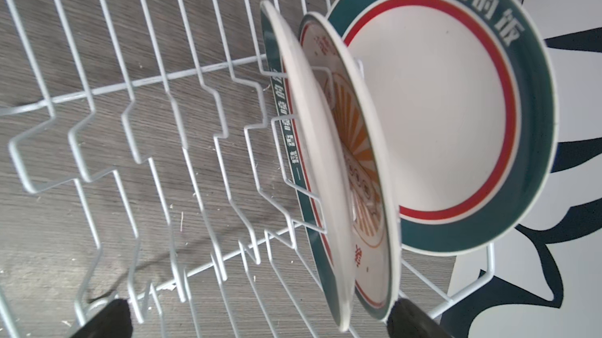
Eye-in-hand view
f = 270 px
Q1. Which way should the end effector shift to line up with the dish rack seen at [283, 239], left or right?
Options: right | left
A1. right

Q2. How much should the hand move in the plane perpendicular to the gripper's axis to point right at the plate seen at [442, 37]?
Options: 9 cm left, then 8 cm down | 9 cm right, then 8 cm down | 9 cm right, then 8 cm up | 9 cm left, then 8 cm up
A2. 9 cm right, then 8 cm up

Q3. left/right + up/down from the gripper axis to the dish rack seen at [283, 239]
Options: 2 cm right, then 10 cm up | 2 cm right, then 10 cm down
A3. 2 cm right, then 10 cm down

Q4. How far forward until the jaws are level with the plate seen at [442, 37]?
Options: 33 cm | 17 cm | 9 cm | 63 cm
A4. 9 cm

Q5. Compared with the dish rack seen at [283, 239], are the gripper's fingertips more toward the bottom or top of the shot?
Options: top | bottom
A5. bottom

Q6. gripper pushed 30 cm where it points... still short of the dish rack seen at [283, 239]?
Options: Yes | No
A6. No

